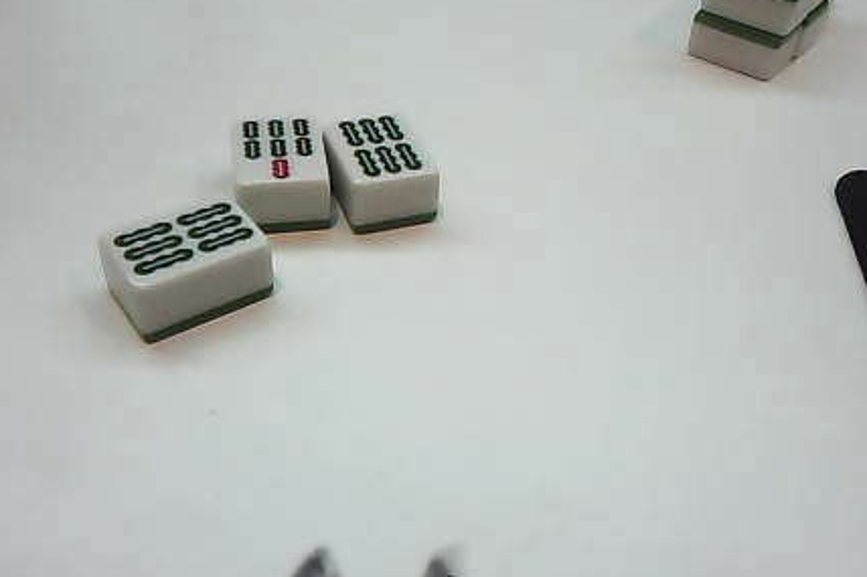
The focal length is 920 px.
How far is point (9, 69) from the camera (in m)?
0.403
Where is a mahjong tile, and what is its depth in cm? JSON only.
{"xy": [185, 268], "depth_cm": 27.4}
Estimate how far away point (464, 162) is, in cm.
37.0
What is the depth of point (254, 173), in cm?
31.7
